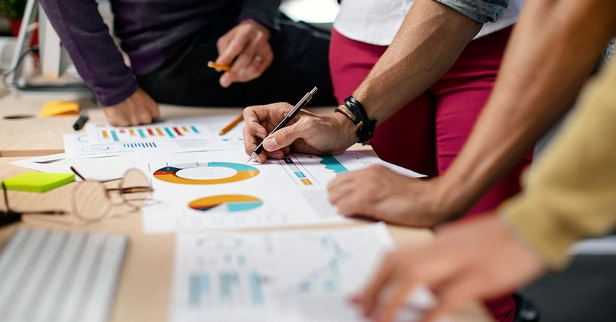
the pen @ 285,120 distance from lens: 110 centimetres
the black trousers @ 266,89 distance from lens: 146 centimetres
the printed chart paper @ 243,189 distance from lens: 97 centimetres
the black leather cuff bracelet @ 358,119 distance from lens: 112 centimetres
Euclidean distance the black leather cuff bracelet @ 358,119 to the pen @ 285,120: 9 centimetres
